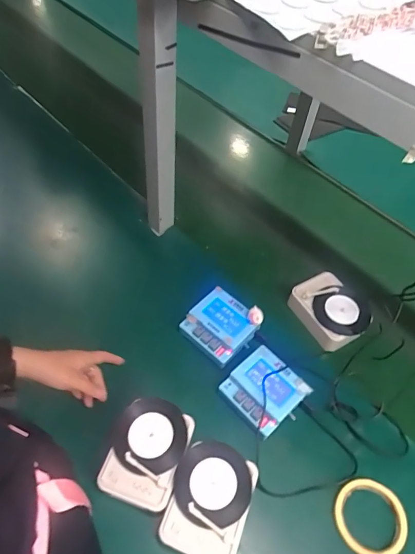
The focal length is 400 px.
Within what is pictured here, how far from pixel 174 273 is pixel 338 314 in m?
0.381

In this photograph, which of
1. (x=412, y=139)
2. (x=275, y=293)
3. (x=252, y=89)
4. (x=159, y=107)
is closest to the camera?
(x=412, y=139)

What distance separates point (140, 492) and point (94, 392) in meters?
0.144

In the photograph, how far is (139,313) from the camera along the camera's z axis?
0.987 meters

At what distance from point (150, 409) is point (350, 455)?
302 mm

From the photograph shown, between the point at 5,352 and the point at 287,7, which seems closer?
the point at 287,7

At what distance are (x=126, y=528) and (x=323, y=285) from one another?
49.5cm

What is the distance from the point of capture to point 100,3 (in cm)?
133.3

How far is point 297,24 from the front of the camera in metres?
0.413

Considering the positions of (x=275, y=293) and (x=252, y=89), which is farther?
(x=252, y=89)

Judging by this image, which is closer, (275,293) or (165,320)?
(275,293)

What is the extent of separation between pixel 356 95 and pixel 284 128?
0.749 meters

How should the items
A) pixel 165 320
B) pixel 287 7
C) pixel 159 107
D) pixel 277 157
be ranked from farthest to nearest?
pixel 277 157, pixel 165 320, pixel 159 107, pixel 287 7

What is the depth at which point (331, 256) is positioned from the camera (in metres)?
0.834

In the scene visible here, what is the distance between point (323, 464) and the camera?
588 millimetres

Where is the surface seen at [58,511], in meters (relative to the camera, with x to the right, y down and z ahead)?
(-0.148, 0.232, 0.399)

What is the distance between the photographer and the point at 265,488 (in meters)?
0.570

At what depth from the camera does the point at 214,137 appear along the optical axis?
3.764 ft

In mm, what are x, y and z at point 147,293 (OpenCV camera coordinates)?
(-145, 40, 966)

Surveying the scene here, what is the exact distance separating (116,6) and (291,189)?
828 millimetres

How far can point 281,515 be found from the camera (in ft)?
1.804

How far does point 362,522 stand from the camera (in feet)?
1.774

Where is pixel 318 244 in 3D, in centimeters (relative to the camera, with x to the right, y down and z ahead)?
(23.8, -6.9, 86.0)
